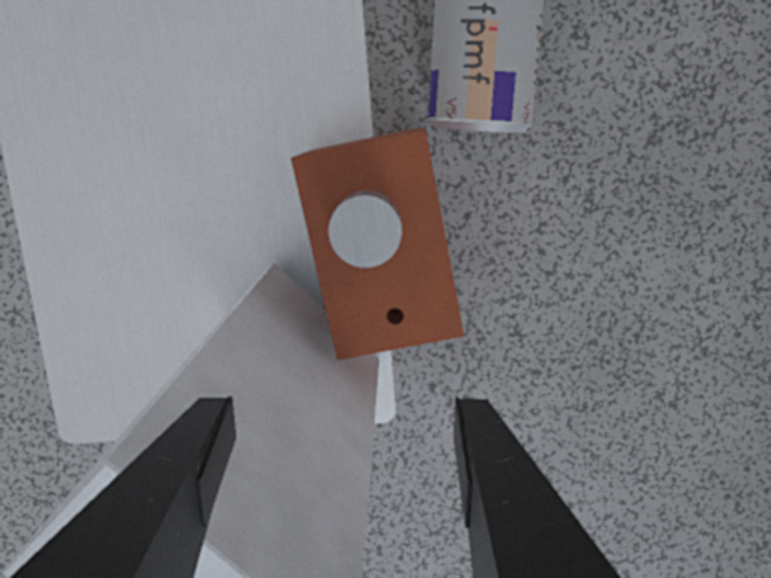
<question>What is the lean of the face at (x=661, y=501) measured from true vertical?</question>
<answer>90 degrees</answer>
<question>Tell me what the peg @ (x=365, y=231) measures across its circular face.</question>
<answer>3.1 centimetres</answer>
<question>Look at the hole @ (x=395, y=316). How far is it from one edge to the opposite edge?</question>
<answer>0.8 centimetres</answer>
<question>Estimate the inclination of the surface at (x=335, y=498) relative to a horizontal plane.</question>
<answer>90 degrees</answer>
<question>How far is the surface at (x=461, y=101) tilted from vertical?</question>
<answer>63 degrees</answer>
